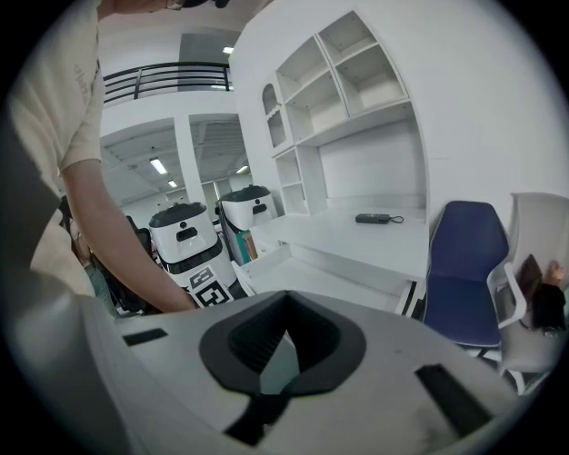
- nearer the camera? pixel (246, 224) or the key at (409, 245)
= Not in the image
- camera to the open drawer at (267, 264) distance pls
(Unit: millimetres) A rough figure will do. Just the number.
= 669
